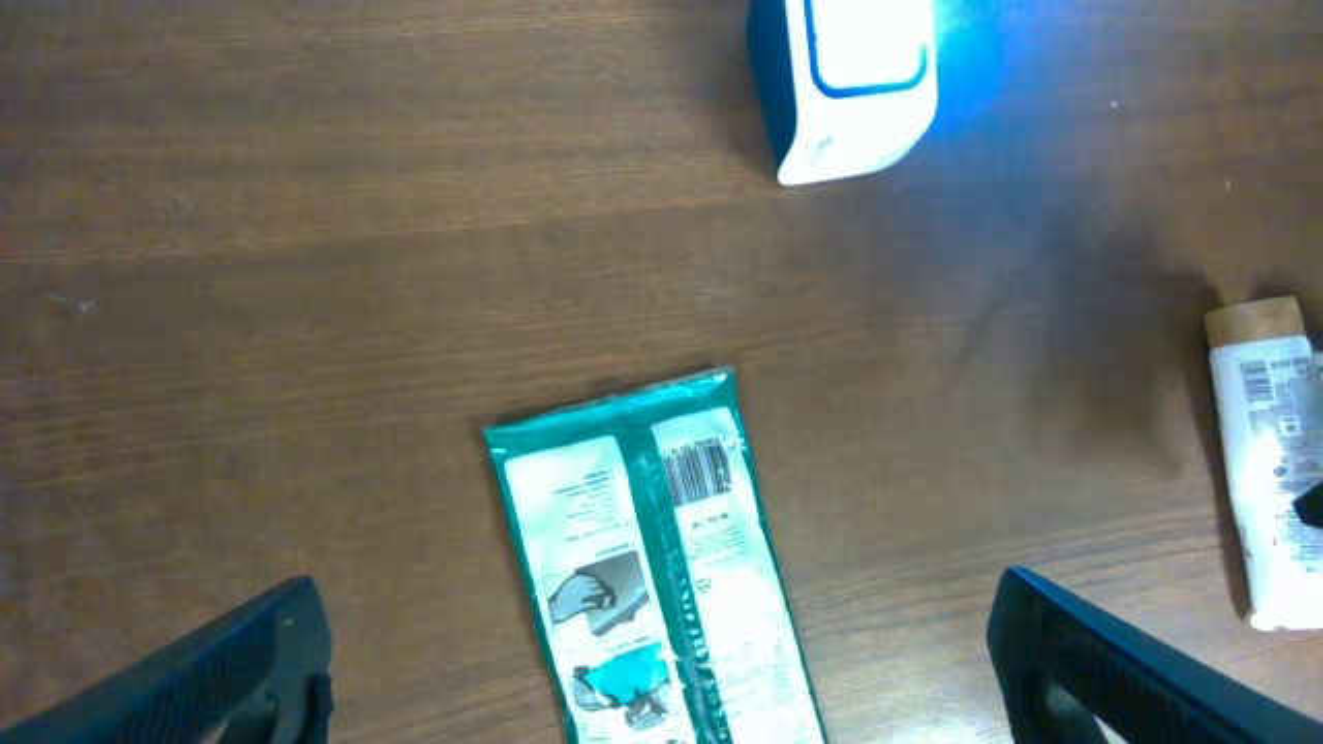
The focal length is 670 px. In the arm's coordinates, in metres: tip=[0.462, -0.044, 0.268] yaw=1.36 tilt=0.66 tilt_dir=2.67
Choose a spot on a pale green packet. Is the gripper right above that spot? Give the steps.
Pale green packet: at (627, 476)
Spot straight below the gripper: (561, 526)
Gap right in the image: about 0.034 m
Gap up in the image: about 0.027 m
Image right, in the arm's axes = (cos(yaw), sin(yaw)) = (cos(1.36), sin(1.36)) = (0.209, 0.978)
Image up, in the arm's axes = (-sin(yaw), cos(yaw)) = (-0.978, 0.209)
Move = gap right * image right + gap up * image up = 0.034 * (0.209, 0.978) + 0.027 * (-0.978, 0.209) = (-0.019, 0.039) m
New position = tip + move = (0.462, -0.044) + (-0.019, 0.039) = (0.443, -0.005) m
Length of the move = sqrt((-0.019)^2 + 0.039^2) = 0.043 m
Lined up (within 0.02 m)? 0.043 >= 0.02, so no
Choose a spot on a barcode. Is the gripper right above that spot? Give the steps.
Barcode: at (695, 461)
Spot straight below the gripper: (561, 526)
Gap right in the image: about 0.072 m
Gap up in the image: about 0.035 m
Image right, in the arm's axes = (cos(yaw), sin(yaw)) = (cos(1.36), sin(1.36)) = (0.209, 0.978)
Image up, in the arm's axes = (-sin(yaw), cos(yaw)) = (-0.978, 0.209)
Move = gap right * image right + gap up * image up = 0.072 * (0.209, 0.978) + 0.035 * (-0.978, 0.209) = (-0.019, 0.078) m
New position = tip + move = (0.462, -0.044) + (-0.019, 0.078) = (0.443, 0.034) m
Length of the move = sqrt((-0.019)^2 + 0.078^2) = 0.080 m
Lined up (within 0.02 m)? 0.080 >= 0.02, so no
